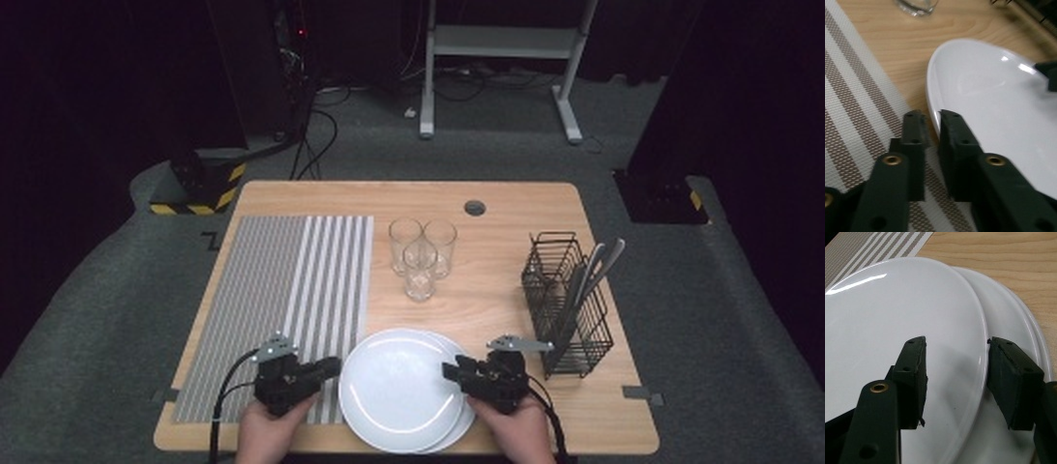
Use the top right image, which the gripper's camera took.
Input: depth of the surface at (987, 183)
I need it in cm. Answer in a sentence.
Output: The surface at (987, 183) appears at a camera distance of 6.5 centimetres.
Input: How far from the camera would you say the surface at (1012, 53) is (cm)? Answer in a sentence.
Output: Along the camera's viewing axis, the surface at (1012, 53) is 25.1 centimetres out.
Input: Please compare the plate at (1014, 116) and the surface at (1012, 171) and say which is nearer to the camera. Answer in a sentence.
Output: Between the surface at (1012, 171) and the plate at (1014, 116), the nearer to the camera turns out to be the surface at (1012, 171).
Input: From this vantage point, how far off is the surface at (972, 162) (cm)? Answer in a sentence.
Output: From where the picture was taken, the surface at (972, 162) is about 7.8 centimetres away.
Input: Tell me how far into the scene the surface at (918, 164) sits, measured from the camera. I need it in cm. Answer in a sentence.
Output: Measured from the camera, the surface at (918, 164) is 7.7 centimetres away.
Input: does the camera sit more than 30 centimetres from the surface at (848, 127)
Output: No
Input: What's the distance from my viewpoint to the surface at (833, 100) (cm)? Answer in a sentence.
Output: The range from the camera to the surface at (833, 100) is 13.7 centimetres.
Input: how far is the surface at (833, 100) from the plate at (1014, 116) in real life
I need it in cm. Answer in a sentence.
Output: From the plate at (1014, 116) to the surface at (833, 100) it is 17.6 centimetres.
